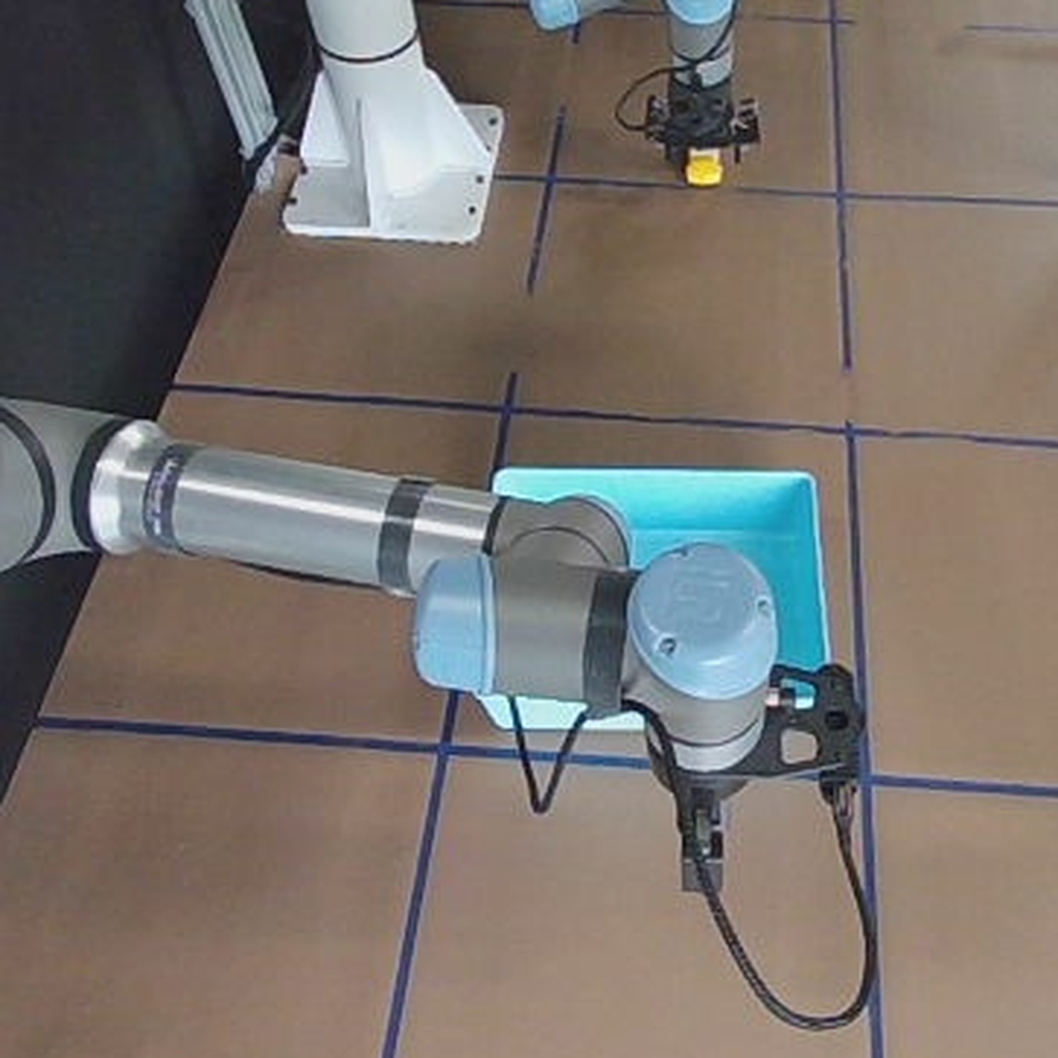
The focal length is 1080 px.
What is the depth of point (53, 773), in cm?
100.9
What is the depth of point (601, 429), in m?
1.235
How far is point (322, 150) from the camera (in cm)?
146.5
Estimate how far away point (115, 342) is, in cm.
132.9
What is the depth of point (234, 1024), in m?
0.890
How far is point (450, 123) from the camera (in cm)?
141.6
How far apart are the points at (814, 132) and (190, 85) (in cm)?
85.9
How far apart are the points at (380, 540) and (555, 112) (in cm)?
102.9
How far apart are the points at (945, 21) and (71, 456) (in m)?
1.466
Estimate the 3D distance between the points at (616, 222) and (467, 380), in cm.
31.8
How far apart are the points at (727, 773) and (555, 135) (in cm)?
110.7
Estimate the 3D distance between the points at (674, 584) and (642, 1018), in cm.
53.0
